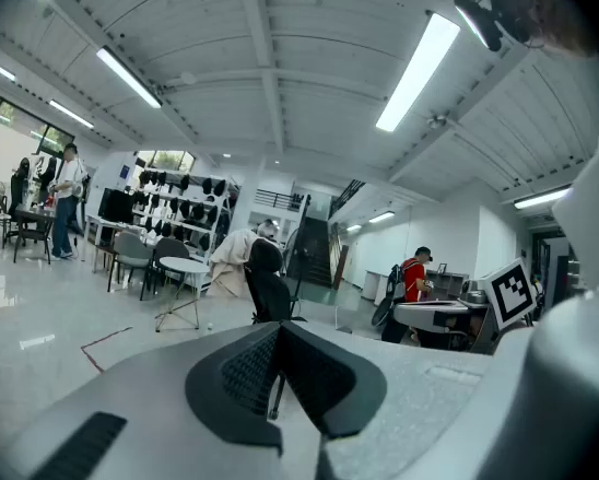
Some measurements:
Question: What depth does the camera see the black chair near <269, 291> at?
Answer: 0.79 m.

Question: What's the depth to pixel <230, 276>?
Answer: 0.74 m.

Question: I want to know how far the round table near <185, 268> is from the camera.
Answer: 1.21 m.

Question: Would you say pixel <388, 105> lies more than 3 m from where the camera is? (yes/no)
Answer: No.

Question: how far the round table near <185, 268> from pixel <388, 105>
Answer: 2.30 m.

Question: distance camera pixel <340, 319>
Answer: 2.79 m.

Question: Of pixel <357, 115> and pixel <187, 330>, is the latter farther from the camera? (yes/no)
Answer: No.

